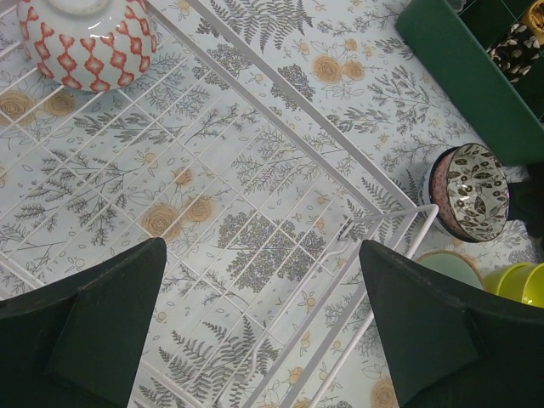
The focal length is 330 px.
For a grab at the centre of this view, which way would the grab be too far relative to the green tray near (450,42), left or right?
left
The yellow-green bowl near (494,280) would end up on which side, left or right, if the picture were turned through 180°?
left
